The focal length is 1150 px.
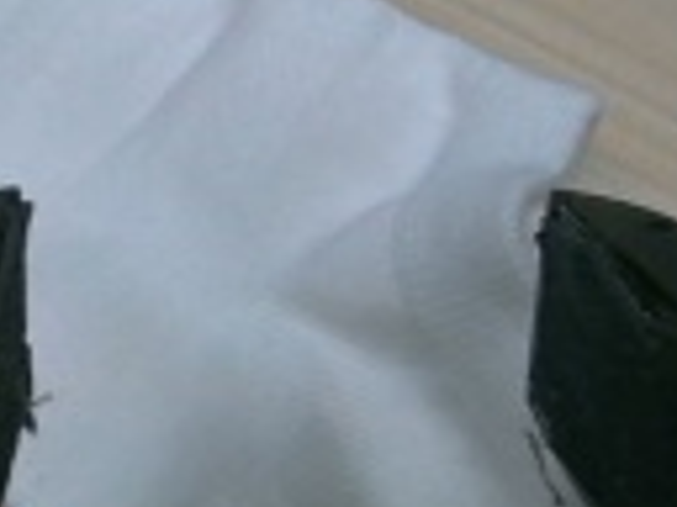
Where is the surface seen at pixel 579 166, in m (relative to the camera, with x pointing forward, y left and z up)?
(0.168, -0.033, 0.013)

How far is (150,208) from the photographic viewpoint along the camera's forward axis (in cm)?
14.8

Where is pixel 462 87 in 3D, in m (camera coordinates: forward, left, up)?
(0.151, -0.015, 0.022)

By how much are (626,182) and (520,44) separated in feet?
0.092

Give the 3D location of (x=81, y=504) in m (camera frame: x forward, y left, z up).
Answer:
(0.128, 0.029, -0.028)

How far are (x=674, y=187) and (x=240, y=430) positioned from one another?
0.073 metres

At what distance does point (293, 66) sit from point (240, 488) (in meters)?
0.058

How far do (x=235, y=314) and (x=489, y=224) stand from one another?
3.2 centimetres

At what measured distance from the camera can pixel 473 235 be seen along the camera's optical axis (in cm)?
13.8

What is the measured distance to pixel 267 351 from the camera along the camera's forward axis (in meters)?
0.136

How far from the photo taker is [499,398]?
131 millimetres

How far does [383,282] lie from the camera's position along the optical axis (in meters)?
0.138

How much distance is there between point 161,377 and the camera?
13.5 centimetres

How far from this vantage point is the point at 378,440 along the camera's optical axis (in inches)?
5.04

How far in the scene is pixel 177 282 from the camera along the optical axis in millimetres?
139

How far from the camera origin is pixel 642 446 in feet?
0.263
